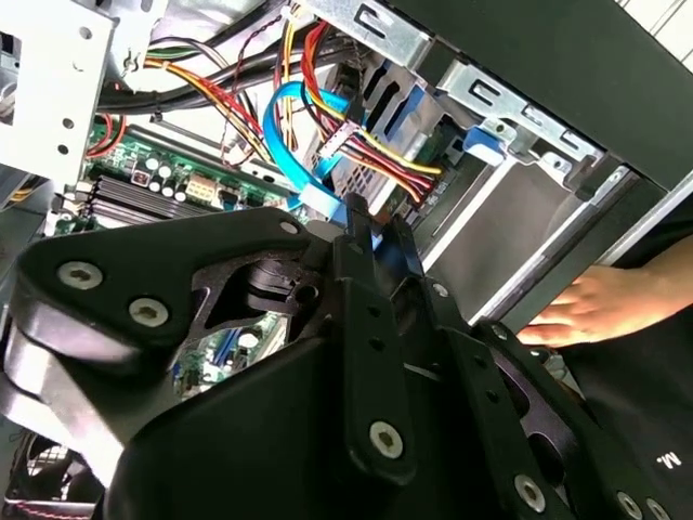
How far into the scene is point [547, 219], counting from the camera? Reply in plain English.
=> From the viewpoint of this photo, point [547, 219] is 22.5 centimeters away.
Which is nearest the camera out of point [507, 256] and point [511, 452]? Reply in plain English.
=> In the comparison between point [507, 256] and point [511, 452], the closer to the camera is point [511, 452].
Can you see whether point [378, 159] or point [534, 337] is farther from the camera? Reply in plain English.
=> Of point [378, 159] and point [534, 337], the camera is farther from point [534, 337].
